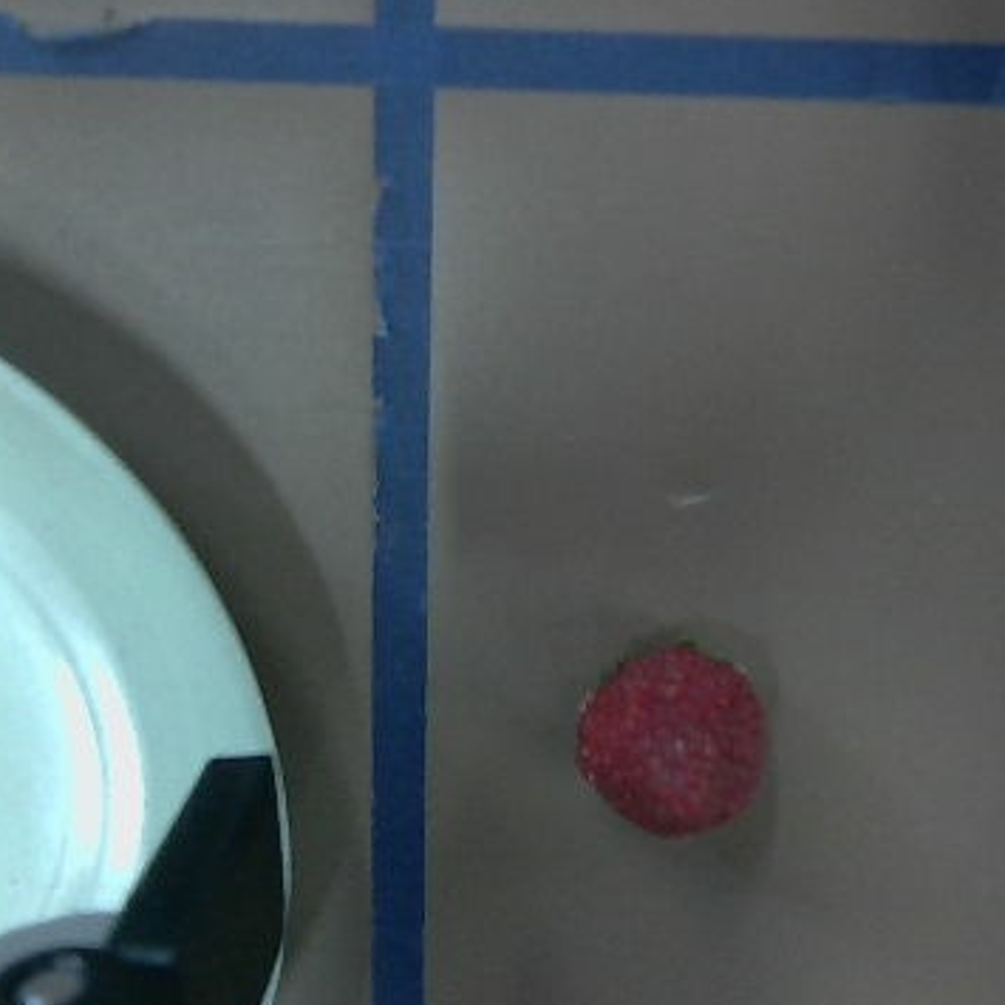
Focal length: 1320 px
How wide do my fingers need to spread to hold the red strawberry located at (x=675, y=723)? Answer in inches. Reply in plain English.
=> 1.2 inches, roughly.
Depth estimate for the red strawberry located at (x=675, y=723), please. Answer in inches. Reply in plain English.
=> 8.2 inches from the camera.
